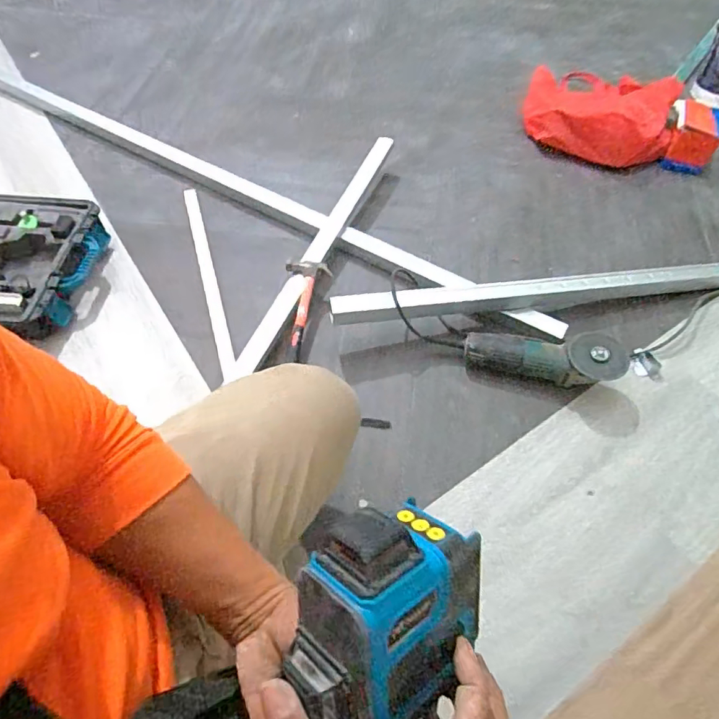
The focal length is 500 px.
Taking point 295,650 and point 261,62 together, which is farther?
point 261,62

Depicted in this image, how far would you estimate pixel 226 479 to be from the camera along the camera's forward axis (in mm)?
531

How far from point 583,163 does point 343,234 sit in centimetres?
64.2

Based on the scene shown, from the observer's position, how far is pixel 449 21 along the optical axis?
162.1cm

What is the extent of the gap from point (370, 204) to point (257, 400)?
0.710 meters

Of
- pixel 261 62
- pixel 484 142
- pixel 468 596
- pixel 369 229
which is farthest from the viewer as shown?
pixel 261 62

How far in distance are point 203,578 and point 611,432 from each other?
729mm

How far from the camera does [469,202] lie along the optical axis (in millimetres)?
1193

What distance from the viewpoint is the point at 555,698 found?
662 mm

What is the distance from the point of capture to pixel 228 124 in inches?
60.50

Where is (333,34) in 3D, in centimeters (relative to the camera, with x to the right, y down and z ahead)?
(-8.4, -106.6, 163.5)

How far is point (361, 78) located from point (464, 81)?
30.8 centimetres

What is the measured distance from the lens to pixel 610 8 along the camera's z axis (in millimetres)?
1595

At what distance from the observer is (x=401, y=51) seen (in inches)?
60.27

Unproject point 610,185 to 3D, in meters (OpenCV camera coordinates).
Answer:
(0.585, -0.405, 1.162)

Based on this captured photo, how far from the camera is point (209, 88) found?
1614 millimetres

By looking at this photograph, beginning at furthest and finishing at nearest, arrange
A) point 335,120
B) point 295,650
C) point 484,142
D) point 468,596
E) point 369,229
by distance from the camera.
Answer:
point 335,120 → point 484,142 → point 369,229 → point 468,596 → point 295,650

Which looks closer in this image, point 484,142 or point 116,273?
point 116,273

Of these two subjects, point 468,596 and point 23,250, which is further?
point 23,250

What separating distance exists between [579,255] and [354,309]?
502mm

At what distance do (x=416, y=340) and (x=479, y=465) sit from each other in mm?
270

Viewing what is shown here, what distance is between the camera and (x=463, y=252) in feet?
3.558

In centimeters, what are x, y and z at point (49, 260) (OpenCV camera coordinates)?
(-63.3, -20.1, 101.7)
